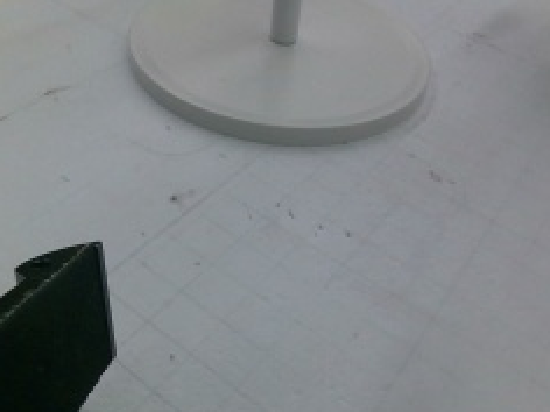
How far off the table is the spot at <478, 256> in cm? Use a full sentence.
Relative to the table, the height of the spot at <478, 256> is 0.0 cm.
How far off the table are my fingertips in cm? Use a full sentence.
The tool tip's height over the table is 9.6 cm.
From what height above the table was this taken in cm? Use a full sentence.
The lens's height over the table is 18.3 cm.
